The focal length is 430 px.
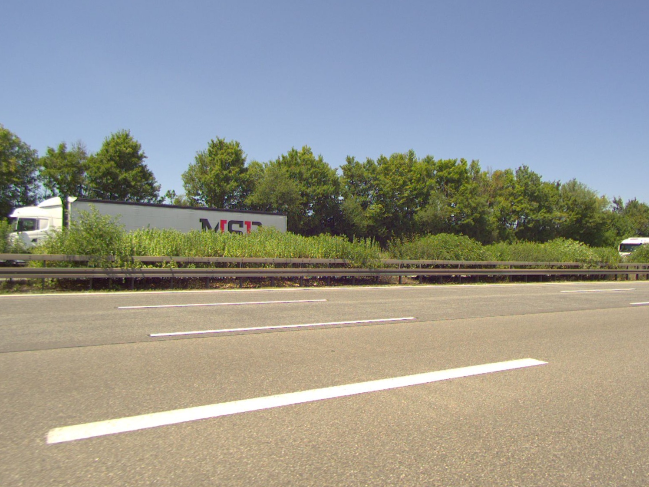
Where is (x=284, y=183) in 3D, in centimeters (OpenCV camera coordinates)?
(-384, -543, 4015)

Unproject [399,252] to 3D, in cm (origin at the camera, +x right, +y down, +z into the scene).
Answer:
(399, 47, 2308)

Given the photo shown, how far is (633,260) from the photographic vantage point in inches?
1230

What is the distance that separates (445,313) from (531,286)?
444 inches

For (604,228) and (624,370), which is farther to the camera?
(604,228)

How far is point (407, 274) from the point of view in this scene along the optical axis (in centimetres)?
2243

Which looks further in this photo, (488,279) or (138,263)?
(488,279)

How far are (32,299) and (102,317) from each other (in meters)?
3.78

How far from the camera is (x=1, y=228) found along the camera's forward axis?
13997mm

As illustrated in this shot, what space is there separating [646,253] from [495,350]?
34133 millimetres

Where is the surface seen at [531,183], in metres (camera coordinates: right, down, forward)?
(29.46, -8.14, 62.85)

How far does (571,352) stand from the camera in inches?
267

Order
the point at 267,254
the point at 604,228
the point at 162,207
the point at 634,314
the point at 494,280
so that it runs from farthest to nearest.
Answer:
the point at 604,228
the point at 162,207
the point at 494,280
the point at 267,254
the point at 634,314

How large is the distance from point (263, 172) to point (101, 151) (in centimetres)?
1406

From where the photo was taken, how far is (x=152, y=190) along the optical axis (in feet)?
124

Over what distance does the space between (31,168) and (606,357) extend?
38.5 m

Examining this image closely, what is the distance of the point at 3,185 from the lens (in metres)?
31.6

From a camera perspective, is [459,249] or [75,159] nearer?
[459,249]

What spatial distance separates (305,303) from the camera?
11668 mm

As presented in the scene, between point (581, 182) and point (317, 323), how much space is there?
76.5 metres

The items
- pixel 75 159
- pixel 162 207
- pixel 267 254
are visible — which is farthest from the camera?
pixel 75 159

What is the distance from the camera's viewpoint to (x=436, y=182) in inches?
2302

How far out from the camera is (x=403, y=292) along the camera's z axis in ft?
50.4
